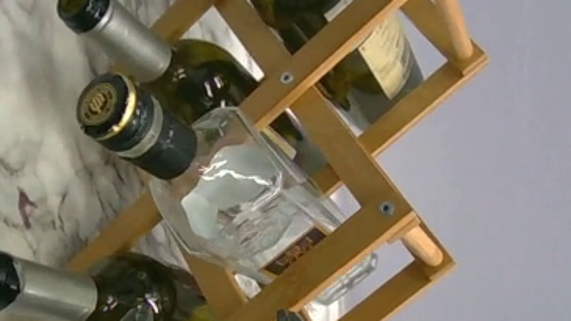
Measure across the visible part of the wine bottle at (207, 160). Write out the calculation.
Real size ~ 6.3 cm
Endpoints: (159, 209), (246, 121)
Size in pixels = sqrt((246 - 159)**2 + (209 - 121)**2) = 124 px
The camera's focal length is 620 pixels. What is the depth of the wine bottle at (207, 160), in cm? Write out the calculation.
Distance from the camera = focal length * real size / size in pixels = 620 * 6.3 / 124 = 31.5 cm
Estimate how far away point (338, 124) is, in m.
0.346
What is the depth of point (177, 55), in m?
0.381
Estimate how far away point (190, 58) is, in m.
0.383
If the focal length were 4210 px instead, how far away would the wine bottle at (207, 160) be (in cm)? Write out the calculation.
Distance from the camera = focal length * real size / size in pixels = 4210 * 6.3 / 124 = 213.9 cm
